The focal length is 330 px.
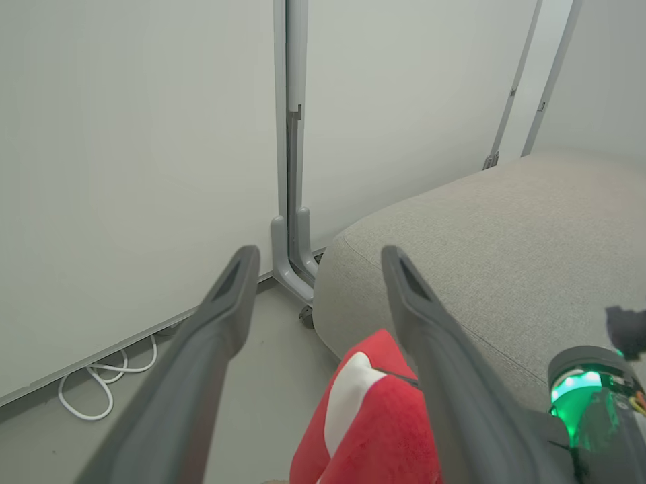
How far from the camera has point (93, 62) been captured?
0.458 metres

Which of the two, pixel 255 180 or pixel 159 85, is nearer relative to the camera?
pixel 159 85

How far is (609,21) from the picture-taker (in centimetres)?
96.0

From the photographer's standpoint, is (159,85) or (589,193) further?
(589,193)

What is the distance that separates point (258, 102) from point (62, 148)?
0.340 metres

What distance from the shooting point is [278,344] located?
797 millimetres

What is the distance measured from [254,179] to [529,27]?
4.017ft

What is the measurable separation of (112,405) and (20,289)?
0.287 metres

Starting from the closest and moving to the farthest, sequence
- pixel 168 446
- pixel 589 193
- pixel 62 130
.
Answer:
pixel 168 446
pixel 62 130
pixel 589 193

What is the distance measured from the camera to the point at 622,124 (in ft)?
3.348

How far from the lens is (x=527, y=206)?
622 mm

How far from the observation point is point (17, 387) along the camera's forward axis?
0.588 meters

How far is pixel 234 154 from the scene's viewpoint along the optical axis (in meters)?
0.669

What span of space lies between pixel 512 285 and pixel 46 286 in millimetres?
730

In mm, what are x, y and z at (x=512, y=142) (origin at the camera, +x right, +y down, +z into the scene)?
(821, -432, 1375)

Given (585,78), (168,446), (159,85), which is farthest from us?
(585,78)

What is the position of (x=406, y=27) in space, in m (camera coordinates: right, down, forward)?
(0.211, -0.540, 0.795)

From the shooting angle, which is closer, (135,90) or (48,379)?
(135,90)

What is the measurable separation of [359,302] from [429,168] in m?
0.820

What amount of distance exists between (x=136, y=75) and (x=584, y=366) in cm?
62.9

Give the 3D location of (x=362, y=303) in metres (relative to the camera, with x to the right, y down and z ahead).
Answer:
(0.063, 0.098, 0.522)

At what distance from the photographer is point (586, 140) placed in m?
1.130

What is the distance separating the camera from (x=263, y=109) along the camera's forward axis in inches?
26.20
